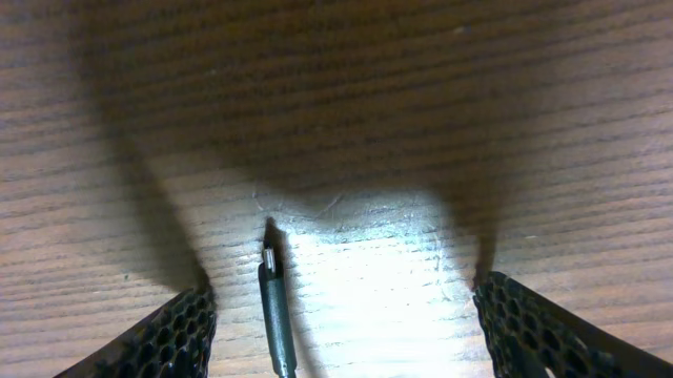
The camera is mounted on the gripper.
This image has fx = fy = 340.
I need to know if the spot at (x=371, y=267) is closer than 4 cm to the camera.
no

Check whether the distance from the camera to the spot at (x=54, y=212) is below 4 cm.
no

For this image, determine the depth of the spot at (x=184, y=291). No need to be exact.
9 cm

